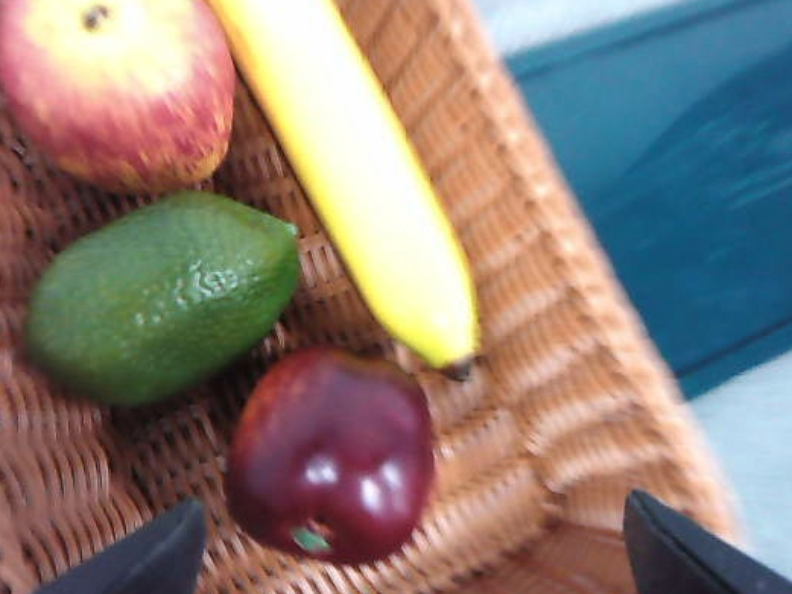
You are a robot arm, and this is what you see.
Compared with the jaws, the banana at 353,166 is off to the left.
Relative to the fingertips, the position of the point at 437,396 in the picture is higher.
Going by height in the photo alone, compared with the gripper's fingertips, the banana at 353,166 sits higher.
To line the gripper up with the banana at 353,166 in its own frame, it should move 0.022 m to the left and 0.048 m up.
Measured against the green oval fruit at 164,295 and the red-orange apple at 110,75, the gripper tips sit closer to the green oval fruit.
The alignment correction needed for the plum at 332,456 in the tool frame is 0.024 m to the left and 0.023 m down.
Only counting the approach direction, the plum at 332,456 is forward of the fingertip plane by 0.062 m.
